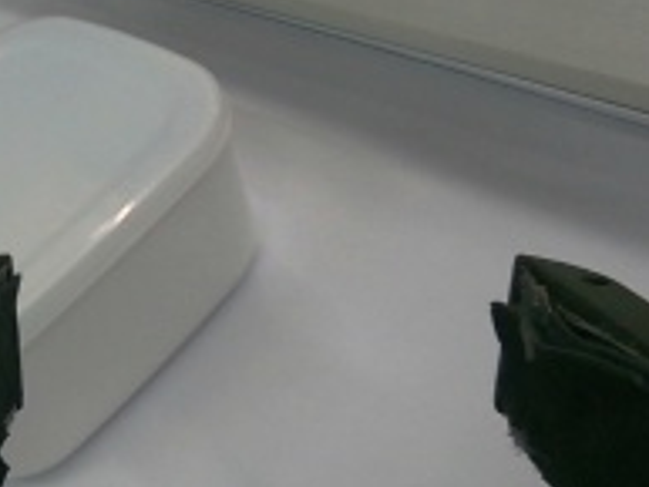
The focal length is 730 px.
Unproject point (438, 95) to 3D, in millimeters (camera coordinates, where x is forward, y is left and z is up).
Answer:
(272, -39, 53)

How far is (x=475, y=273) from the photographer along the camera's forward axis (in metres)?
0.223

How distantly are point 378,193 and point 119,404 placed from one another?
108 mm

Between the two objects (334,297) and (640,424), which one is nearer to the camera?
(640,424)

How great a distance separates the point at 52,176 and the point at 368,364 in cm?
10.1

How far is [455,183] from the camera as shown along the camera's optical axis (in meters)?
0.246

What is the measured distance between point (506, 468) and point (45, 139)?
0.485 feet

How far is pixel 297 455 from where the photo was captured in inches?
7.66

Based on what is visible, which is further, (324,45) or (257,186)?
(324,45)

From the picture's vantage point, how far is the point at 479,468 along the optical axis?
0.611 feet

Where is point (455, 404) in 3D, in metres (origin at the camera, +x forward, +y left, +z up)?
(0.198, -0.033, -0.042)

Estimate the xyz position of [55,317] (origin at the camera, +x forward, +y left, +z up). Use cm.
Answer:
(16.7, 6.4, -1.8)

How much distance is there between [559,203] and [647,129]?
0.126 feet

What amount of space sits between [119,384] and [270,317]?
5.0 cm

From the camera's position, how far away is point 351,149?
263mm

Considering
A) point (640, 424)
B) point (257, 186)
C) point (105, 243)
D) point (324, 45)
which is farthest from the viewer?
point (324, 45)

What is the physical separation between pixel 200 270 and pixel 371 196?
0.068 metres

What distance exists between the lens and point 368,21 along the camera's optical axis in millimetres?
287

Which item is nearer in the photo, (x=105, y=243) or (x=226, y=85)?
(x=105, y=243)

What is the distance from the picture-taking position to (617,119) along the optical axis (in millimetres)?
250

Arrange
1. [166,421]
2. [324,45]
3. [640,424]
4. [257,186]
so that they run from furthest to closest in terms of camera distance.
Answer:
[324,45], [257,186], [166,421], [640,424]

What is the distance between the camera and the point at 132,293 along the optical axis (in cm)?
18.9

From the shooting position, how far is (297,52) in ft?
0.995
